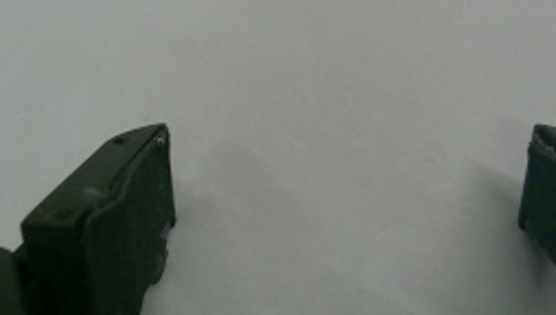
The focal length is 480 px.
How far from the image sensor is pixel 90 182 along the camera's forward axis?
78 millimetres

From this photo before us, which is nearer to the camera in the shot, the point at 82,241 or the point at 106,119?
the point at 82,241

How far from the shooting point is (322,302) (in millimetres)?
120

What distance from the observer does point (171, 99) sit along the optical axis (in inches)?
5.69

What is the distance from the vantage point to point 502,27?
0.509 feet

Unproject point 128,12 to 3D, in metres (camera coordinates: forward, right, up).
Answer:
(0.156, -0.049, 0.048)

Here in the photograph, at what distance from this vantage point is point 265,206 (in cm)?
13.2

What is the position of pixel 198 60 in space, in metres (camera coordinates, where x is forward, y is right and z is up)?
(0.149, -0.025, 0.031)

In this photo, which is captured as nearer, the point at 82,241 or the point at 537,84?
the point at 82,241

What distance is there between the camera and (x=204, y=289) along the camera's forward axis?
0.124 metres

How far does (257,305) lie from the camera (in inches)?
4.73

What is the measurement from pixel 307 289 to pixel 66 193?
0.221 feet

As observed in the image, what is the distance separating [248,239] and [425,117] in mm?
63

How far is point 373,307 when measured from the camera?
0.120m

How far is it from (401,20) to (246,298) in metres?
0.102

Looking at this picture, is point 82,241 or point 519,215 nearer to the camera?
point 82,241

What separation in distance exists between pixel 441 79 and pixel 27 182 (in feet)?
0.409

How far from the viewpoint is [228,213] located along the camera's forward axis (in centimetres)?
13.1

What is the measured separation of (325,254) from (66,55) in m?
0.099

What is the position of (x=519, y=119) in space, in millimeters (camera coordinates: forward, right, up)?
(142, 75, 12)

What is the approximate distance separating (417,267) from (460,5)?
93 mm
